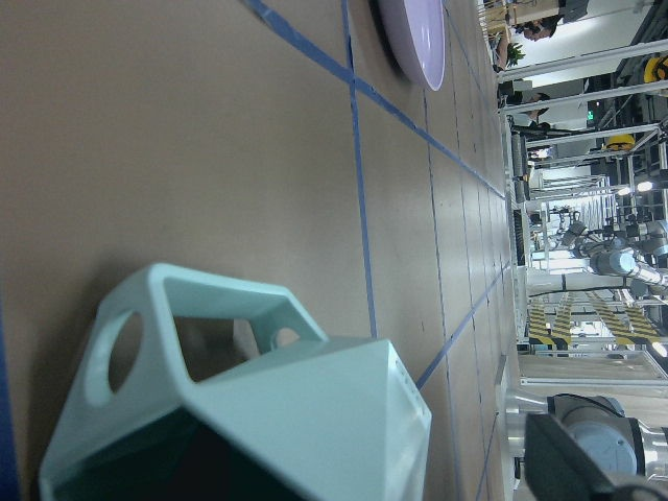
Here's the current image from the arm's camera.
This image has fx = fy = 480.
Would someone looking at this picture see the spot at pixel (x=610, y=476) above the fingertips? no
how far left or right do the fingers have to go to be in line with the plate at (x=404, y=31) 3.7 cm right
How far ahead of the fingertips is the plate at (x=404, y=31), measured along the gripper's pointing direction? 23.6 cm
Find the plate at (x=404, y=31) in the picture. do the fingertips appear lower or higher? lower
